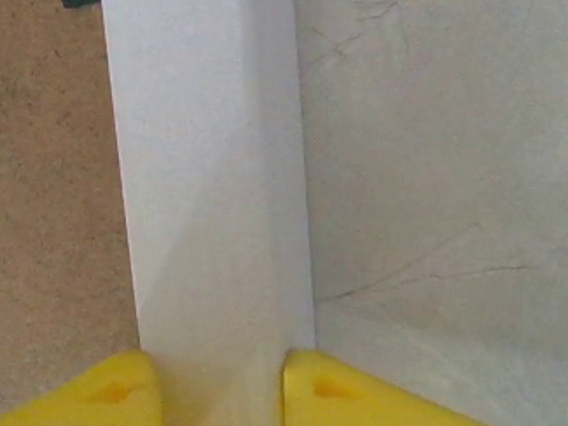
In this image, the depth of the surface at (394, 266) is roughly 10.7 cm.
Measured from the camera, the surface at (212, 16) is 8.0 cm away.
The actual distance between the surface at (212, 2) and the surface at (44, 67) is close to 4.3 cm.
